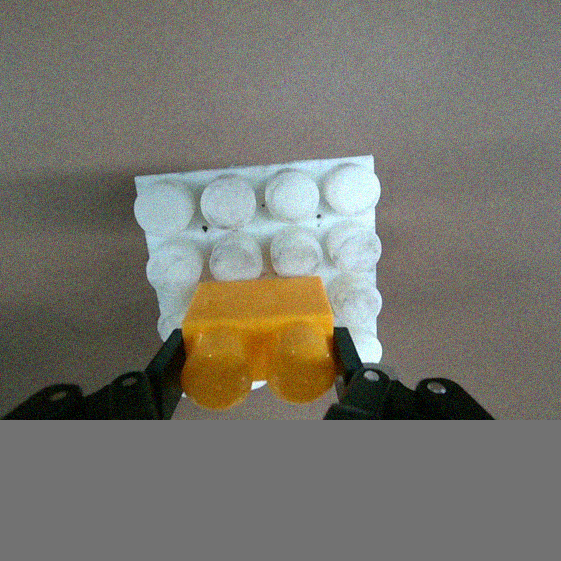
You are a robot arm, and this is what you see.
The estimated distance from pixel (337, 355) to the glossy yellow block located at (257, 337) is 1.3 inches.
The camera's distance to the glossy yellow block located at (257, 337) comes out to 5.4 inches.
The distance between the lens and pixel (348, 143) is 7.1 inches.
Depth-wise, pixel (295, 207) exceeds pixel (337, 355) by 1.0 inches.
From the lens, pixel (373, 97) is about 7.0 inches away.
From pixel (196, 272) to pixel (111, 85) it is 3.9 inches.
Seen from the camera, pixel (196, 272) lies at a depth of 6.5 inches.
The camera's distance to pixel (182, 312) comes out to 6.8 inches.
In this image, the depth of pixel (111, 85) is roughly 6.4 inches.
